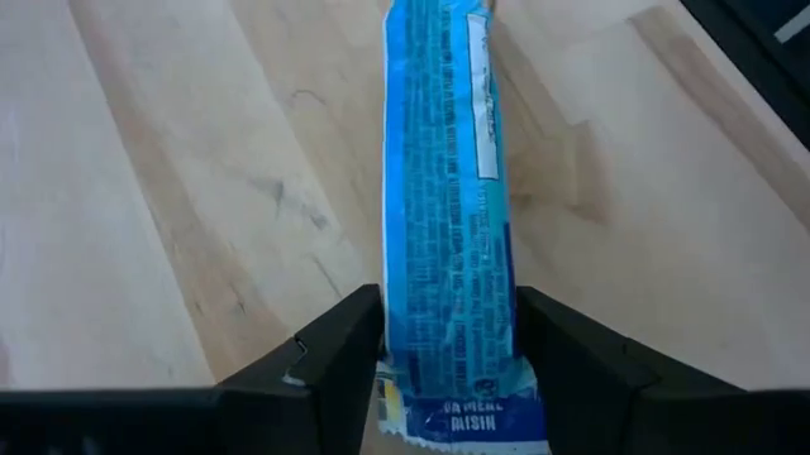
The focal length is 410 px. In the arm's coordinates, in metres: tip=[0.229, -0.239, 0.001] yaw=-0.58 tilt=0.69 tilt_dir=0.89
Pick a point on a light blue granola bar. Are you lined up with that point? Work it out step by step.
Light blue granola bar: pixel (442, 190)
Spot straight below the gripper: (446, 303)
Error right in the picture ≈ -0.004 m
Error up in the picture ≈ 0.022 m
Picture right, in the arm's axes = (cos(yaw), sin(yaw)) = (cos(-0.58), sin(-0.58)) = (0.836, -0.548)
Picture up, in the arm's axes = (-sin(yaw), cos(yaw)) = (0.548, 0.836)
Move = error right × picture right + error up × picture up = -0.004 × (0.836, -0.548) + 0.022 × (0.548, 0.836) = (0.009, 0.021) m
New position = tip + move = (0.229, -0.239) + (0.009, 0.021) = (0.238, -0.218) m
Length of the move = √(0.009² + 0.021²) = 0.023 m
Lined up (within 0.02 m)? 0.023 ≥ 0.02, so no
